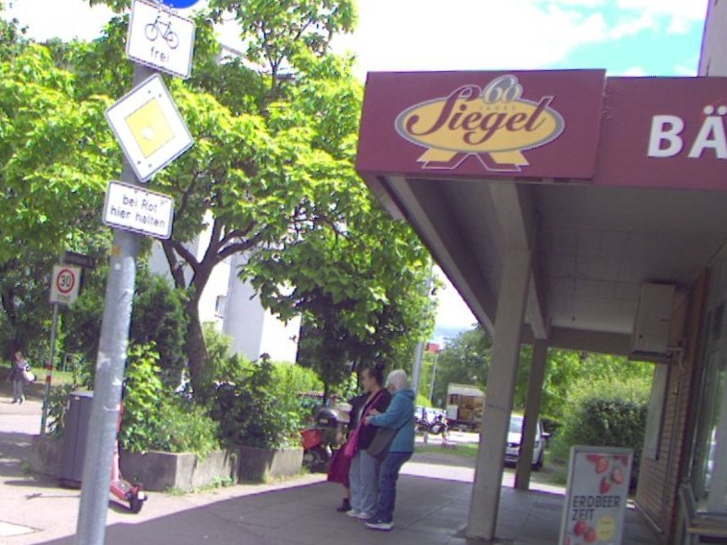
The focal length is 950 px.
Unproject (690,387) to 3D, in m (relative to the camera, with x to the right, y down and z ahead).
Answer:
(3.77, 1.35, 12.18)

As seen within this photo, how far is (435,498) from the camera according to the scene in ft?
46.1

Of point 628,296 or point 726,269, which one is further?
point 628,296

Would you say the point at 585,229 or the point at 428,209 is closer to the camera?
the point at 428,209

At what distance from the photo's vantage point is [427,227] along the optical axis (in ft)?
30.6

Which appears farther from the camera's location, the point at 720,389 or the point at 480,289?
the point at 480,289

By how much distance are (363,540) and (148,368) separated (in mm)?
3376

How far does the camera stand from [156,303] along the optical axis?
442 inches

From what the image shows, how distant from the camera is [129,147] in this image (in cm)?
501

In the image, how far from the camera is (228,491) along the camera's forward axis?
11.5 meters

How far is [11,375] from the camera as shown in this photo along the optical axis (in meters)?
33.5

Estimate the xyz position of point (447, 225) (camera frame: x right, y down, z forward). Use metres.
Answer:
(0.79, -0.44, 10.00)

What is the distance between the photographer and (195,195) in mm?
15055

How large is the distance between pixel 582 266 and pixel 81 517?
706 cm

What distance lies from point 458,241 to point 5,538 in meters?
6.00

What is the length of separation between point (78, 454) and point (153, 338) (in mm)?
2043

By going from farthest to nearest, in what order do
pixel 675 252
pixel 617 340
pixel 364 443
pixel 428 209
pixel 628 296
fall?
pixel 617 340 → pixel 628 296 → pixel 675 252 → pixel 364 443 → pixel 428 209

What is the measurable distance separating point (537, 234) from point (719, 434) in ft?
8.26

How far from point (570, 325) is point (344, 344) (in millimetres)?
4259

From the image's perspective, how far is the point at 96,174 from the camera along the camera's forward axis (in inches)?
471

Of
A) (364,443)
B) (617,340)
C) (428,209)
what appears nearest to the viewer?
(428,209)

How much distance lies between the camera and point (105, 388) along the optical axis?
1083 centimetres

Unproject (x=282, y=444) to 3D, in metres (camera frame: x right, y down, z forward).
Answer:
(-1.23, 2.54, 14.47)
